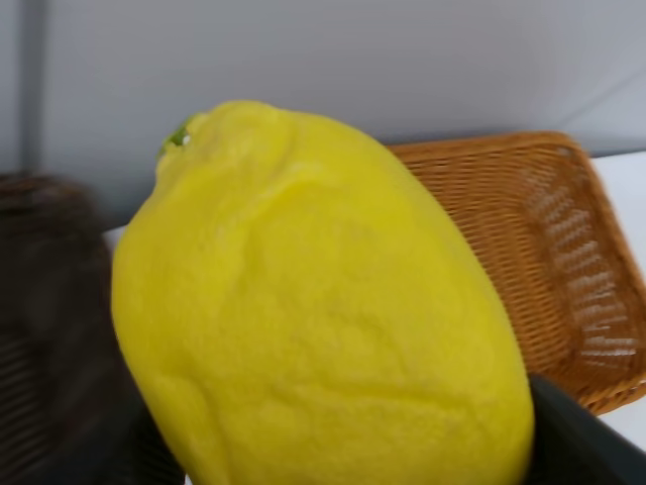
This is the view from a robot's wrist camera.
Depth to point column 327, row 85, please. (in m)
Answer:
0.440 metres.
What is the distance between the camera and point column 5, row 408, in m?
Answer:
The camera is 0.335 metres from point column 5, row 408.
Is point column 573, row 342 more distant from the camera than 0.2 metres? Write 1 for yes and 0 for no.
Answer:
1
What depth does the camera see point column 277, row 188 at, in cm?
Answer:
It's roughly 9.6 centimetres from the lens.
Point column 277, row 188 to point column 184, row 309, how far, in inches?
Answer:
The distance is about 0.9 inches.
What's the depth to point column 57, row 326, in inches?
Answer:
Around 14.2 inches.
